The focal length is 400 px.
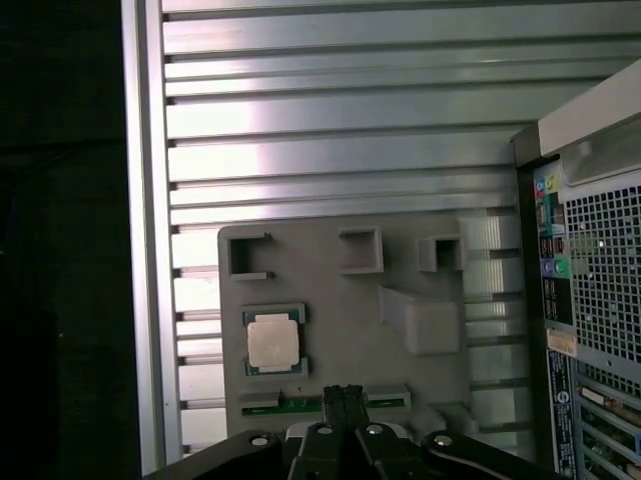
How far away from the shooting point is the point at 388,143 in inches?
14.40

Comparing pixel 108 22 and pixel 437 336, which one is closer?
pixel 437 336

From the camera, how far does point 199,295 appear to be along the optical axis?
36.0 centimetres

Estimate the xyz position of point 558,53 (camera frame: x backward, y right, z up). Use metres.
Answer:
(-0.370, 0.225, 0.181)

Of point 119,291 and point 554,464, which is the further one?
point 119,291

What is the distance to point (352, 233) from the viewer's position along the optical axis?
32.9 centimetres

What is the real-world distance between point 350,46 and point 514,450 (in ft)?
1.323

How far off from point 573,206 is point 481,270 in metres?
0.094

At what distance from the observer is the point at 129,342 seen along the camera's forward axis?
117.2 centimetres

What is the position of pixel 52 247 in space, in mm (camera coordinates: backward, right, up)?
(-1186, -805, -6)

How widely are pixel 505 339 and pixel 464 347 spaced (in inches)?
1.63

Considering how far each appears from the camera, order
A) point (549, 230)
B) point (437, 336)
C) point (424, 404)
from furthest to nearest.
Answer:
point (424, 404) > point (549, 230) > point (437, 336)

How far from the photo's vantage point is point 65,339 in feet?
3.855

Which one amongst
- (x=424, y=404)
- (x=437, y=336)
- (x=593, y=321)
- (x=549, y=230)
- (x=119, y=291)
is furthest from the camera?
(x=119, y=291)

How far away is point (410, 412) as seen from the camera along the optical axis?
0.352m

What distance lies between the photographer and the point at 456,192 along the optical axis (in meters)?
0.366

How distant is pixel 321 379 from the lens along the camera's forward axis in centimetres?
35.1

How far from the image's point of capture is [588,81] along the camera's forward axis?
36.9 centimetres

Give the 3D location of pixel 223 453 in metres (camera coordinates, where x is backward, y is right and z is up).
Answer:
(-0.100, -0.024, -0.053)

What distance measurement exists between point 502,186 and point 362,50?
0.182m

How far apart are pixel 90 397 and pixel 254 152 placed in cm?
114.9

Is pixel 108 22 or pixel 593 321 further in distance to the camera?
pixel 108 22

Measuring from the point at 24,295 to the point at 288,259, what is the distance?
3.931ft
